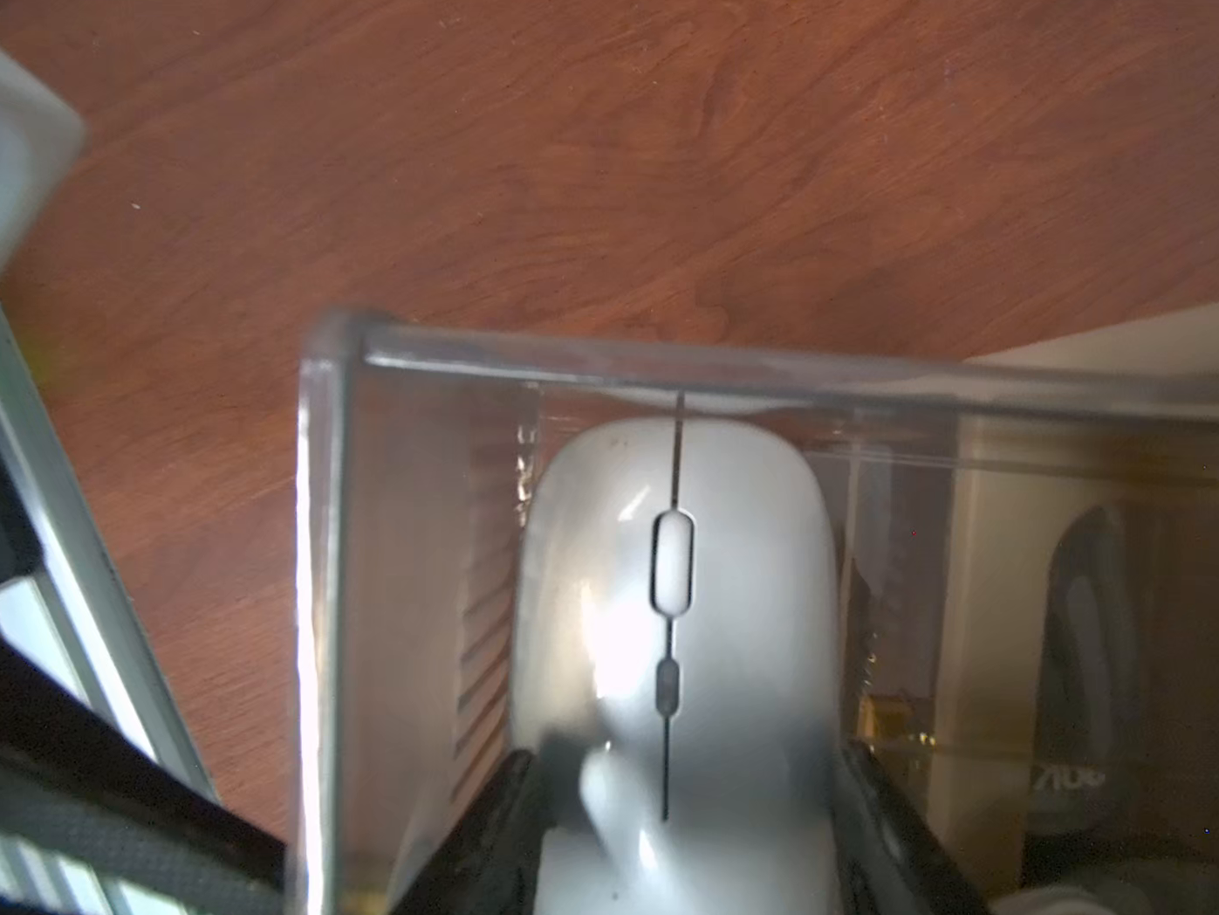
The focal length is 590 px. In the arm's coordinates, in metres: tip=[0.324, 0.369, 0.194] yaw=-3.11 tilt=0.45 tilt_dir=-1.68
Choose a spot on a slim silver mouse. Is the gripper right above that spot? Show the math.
Slim silver mouse: at (636, 643)
Where the gripper would land: (701, 785)
Error right in the image ≈ -0.010 m
Error up in the image ≈ 0.024 m
Image right, in the arm's axes = (cos(yaw), sin(yaw)) = (cos(-3.11), sin(-3.11)) = (-1.000, -0.032)
Image up, in the arm's axes = (-sin(yaw), cos(yaw)) = (0.032, -1.000)
Move = error right × image right + error up × image up = -0.010 × (-1.000, -0.032) + 0.024 × (0.032, -1.000) = (0.011, -0.024) m
Target = tip + move = (0.324, 0.369) + (0.011, -0.024) = (0.335, 0.345) m
Length of the move = √(0.011² + (-0.024)²) = 0.026 m
Lined up (within 0.02 m)? 0.026 ≥ 0.02, so no
